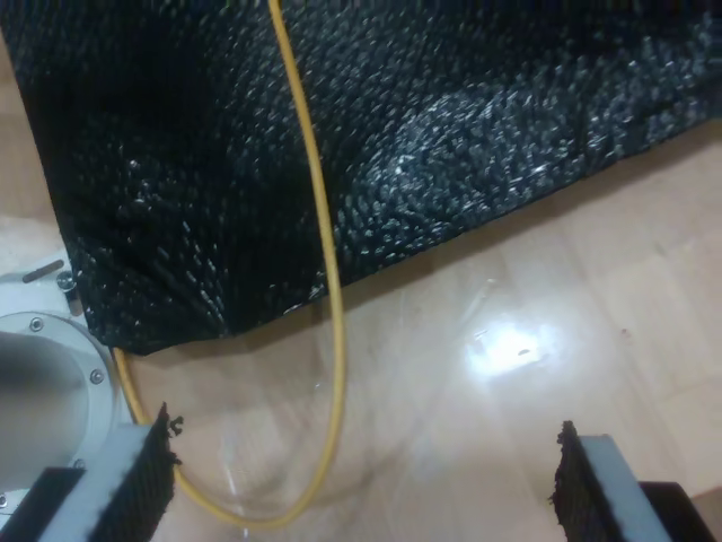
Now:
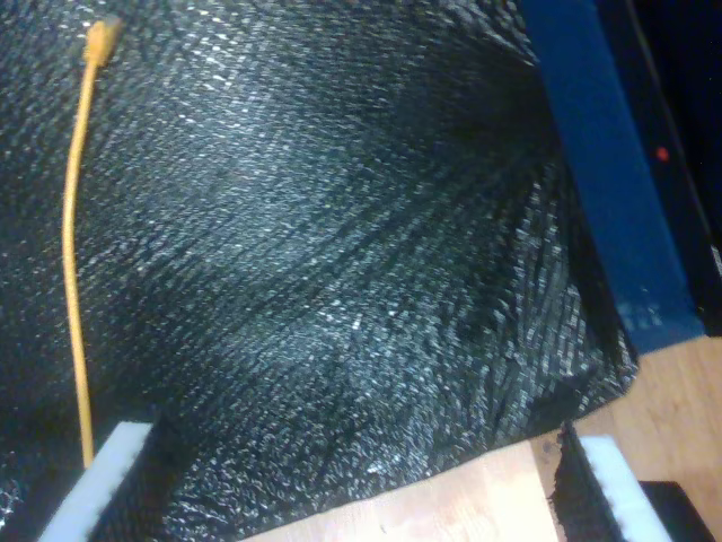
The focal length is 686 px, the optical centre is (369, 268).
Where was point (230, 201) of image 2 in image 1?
out of view
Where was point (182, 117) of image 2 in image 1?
out of view
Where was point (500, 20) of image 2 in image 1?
out of view
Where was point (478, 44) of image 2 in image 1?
out of view
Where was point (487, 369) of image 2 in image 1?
out of view
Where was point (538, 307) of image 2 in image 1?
out of view
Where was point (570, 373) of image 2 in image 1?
out of view
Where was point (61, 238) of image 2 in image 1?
out of view
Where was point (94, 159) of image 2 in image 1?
out of view
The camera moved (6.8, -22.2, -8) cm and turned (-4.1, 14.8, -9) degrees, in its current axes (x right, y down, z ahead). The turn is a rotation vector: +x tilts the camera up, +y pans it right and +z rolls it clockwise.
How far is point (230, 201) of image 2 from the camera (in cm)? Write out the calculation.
In image 1: out of view, so can't triangulate
Depth ≈ 45.8 cm
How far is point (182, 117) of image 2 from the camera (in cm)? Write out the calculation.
In image 1: out of view, so can't triangulate
Depth ≈ 45.9 cm
